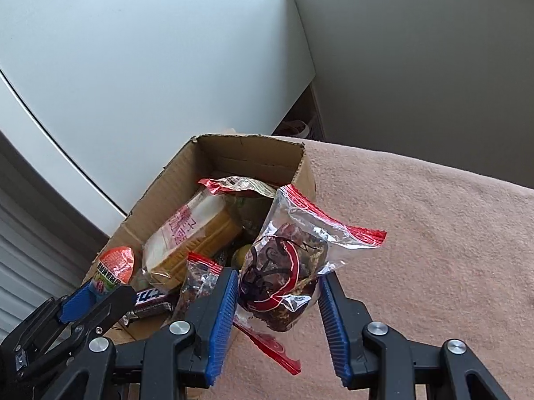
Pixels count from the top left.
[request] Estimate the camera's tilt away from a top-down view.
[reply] 43 deg
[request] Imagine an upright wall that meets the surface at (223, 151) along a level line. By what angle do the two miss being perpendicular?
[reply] 82 deg
